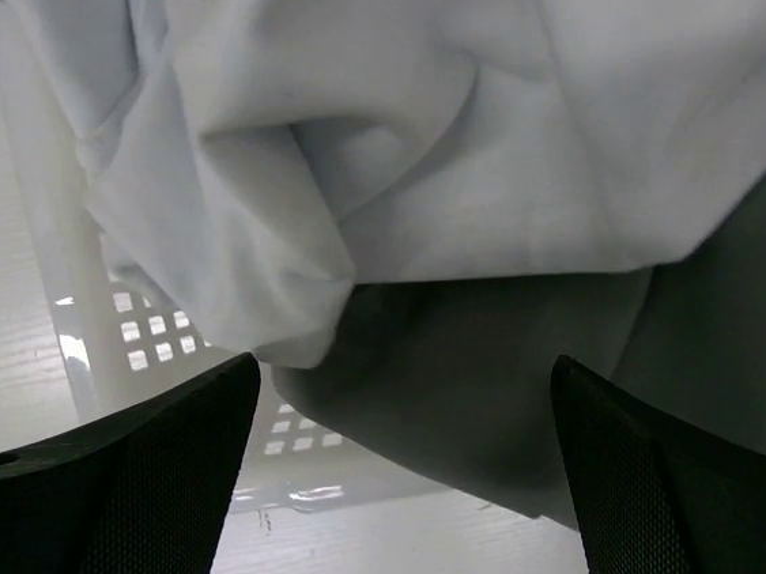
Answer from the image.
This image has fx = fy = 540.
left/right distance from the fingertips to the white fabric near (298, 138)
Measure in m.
Around 0.027 metres to the left.
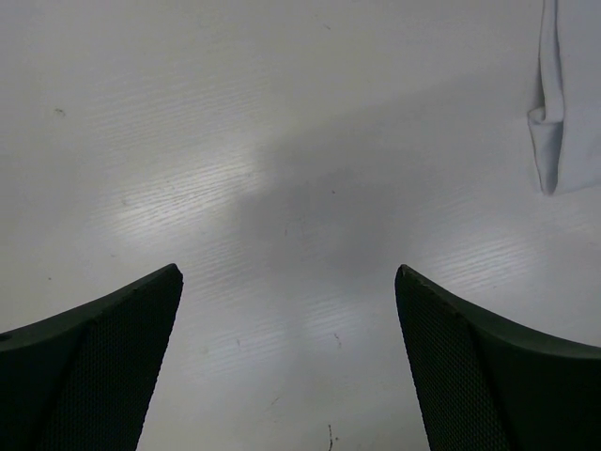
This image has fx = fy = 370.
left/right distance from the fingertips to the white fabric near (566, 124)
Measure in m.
Around 0.224 metres to the right.
